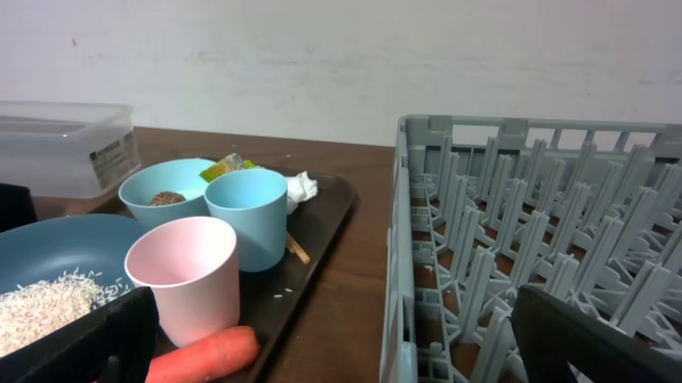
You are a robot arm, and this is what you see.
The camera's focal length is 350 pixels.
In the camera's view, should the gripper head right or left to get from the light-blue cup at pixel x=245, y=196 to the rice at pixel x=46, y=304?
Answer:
Left.
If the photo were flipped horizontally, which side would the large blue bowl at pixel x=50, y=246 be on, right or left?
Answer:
Right.
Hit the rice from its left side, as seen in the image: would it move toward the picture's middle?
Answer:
Yes.
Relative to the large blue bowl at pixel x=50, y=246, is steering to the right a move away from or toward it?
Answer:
Away from.
